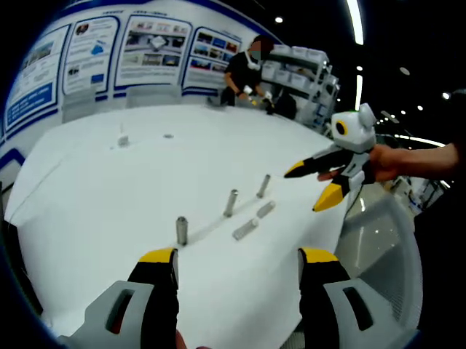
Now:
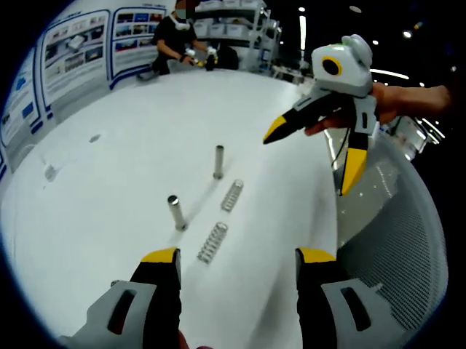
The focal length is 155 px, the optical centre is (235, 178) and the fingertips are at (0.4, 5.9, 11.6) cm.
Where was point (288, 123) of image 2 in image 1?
[305, 167]
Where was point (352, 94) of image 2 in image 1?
[353, 150]
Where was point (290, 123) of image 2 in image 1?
[306, 166]
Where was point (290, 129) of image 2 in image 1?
[306, 171]
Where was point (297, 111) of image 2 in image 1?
[314, 159]
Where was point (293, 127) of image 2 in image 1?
[307, 170]
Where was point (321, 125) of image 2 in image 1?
[330, 174]
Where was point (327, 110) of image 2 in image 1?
[338, 163]
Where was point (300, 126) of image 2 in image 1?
[313, 171]
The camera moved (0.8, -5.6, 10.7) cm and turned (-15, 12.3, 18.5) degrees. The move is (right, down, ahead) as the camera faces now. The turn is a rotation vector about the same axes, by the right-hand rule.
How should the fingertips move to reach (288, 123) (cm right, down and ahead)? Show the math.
In image 1: (305, 167)
Lens distortion: too large to triangulate
Estimated depth ≈ 19.8 cm
Right of the camera ≈ 7.4 cm
Down from the camera ≈ -7.6 cm
From the fingertips = (right, down, depth) - fingertips = (7.4, -7.6, 19.8) - (0.4, 5.9, 11.6) = (7.0, -13.5, 8.2) cm
Between the fingers? no
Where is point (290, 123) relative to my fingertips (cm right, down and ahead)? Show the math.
In image 1: (306, 166)
Lens distortion: too large to triangulate
Estimated depth ≈ 19.7 cm
Right of the camera ≈ 7.6 cm
Down from the camera ≈ -7.7 cm
From the fingertips = (right, down, depth) - fingertips = (7.6, -7.7, 19.7) - (0.4, 5.9, 11.6) = (7.2, -13.6, 8.1) cm
Between the fingers? no
